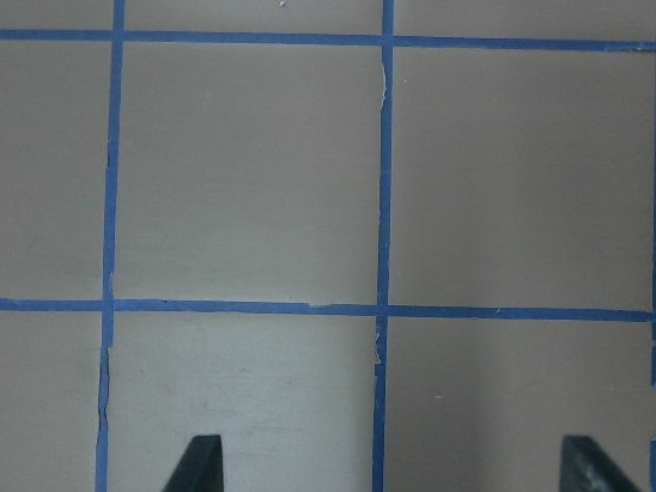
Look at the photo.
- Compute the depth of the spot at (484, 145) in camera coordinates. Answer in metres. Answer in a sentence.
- In this image, the depth of the spot at (484, 145) is roughly 0.484 metres.
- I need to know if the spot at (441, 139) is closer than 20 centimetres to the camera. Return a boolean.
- false
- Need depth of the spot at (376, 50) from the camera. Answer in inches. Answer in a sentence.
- The range from the camera to the spot at (376, 50) is 19.3 inches.
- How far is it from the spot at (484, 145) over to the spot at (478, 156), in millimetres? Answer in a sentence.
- Taking depth into account, the spot at (484, 145) and the spot at (478, 156) are 11 millimetres apart.
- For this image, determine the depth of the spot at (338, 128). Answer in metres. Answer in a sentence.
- In this image, the depth of the spot at (338, 128) is roughly 0.489 metres.
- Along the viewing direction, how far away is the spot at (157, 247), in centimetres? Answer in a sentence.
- Relative to the camera, the spot at (157, 247) sits at a depth of 49.2 centimetres.
